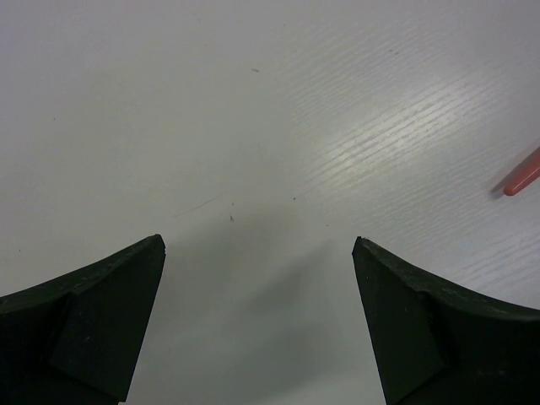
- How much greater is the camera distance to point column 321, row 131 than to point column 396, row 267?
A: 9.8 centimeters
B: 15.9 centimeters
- A: 9.8 centimeters
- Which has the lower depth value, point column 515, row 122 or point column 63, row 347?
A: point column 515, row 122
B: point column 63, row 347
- B: point column 63, row 347
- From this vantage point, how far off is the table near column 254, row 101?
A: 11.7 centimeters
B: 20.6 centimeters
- B: 20.6 centimeters
